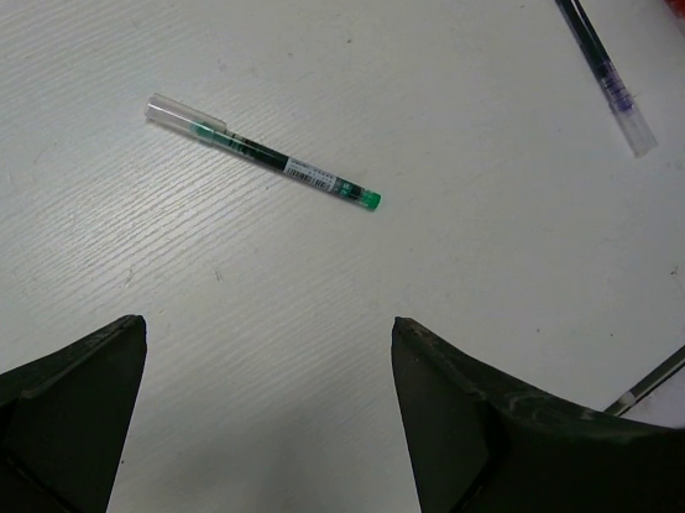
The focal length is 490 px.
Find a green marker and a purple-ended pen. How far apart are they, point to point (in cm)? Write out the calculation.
Green marker: at (165, 113), depth ≈ 27.3 cm
Purple-ended pen: at (632, 122), depth ≈ 32.1 cm
Offset in the image plane ≈ 30.1 cm
Depth offset = 32.1 - 27.3 = 4.8 cm
Distance = sqrt(offset in the image plane^2 + depth offset^2) = sqrt(30.1^2 + 4.8^2) = 30.5 cm
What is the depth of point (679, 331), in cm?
31.6
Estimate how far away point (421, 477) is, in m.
0.12
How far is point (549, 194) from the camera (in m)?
0.31
